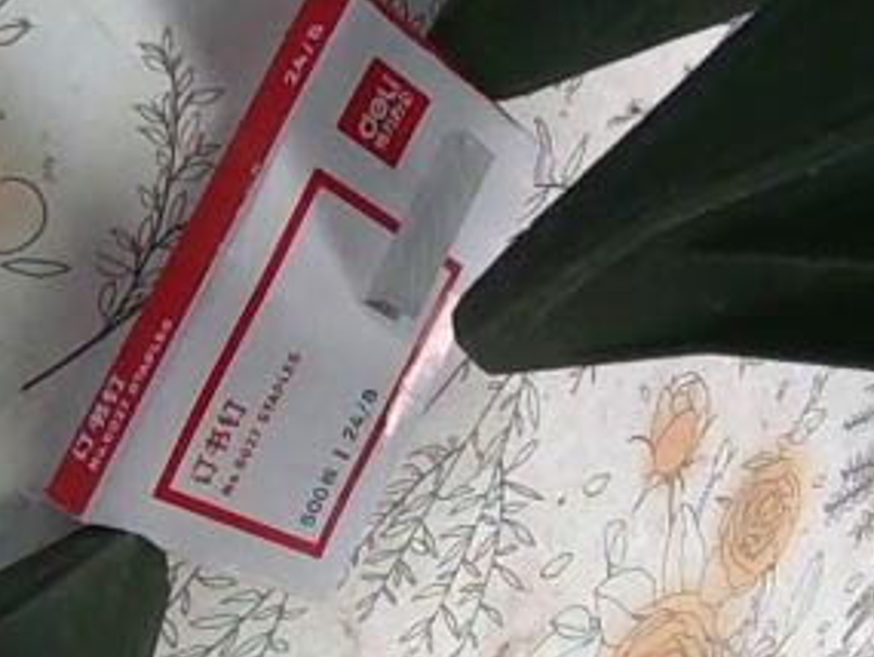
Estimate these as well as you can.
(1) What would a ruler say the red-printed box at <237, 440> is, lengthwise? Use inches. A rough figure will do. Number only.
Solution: 3
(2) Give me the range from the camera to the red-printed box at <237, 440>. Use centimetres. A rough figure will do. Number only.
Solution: 14
